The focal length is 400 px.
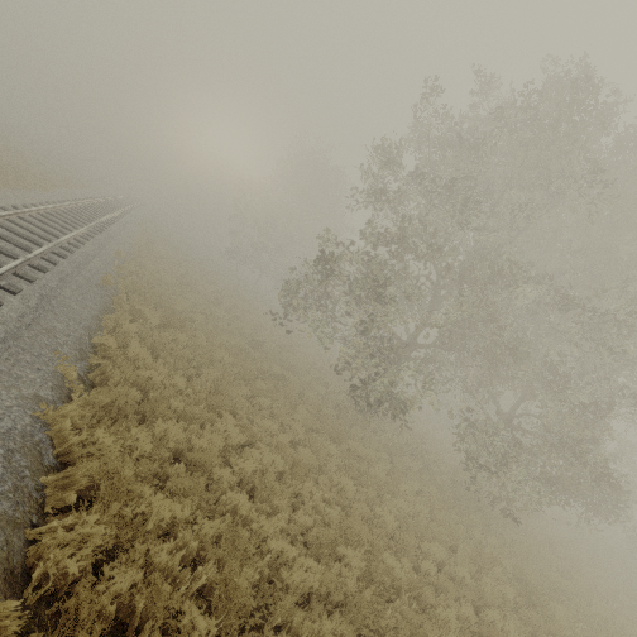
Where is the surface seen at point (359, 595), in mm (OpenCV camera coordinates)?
(649, 4274, 6176)

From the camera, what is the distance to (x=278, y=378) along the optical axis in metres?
15.8

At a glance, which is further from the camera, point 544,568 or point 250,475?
point 544,568

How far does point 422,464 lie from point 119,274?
1491 centimetres

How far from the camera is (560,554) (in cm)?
1625

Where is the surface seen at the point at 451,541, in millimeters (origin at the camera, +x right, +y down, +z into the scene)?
(3775, 6284, 11117)

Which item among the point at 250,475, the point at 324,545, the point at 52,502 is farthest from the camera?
the point at 250,475

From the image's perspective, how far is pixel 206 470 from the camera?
7.70m

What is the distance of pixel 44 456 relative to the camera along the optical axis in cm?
558

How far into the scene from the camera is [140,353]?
33.3 ft

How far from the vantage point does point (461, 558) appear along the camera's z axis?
10.2 m

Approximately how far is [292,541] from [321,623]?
2027 mm

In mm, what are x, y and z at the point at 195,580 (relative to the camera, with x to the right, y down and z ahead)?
(-1513, 3265, 5130)

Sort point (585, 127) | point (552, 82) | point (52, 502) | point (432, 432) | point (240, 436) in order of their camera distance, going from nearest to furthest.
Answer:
point (52, 502)
point (240, 436)
point (585, 127)
point (552, 82)
point (432, 432)

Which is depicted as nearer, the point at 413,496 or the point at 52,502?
the point at 52,502

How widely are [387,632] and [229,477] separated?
147 inches

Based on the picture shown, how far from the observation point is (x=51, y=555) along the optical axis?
4.29 meters

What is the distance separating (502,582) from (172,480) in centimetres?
965

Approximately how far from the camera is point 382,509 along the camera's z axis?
10.2 meters

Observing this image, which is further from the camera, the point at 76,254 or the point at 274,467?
the point at 76,254

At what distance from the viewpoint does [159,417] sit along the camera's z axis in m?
7.54
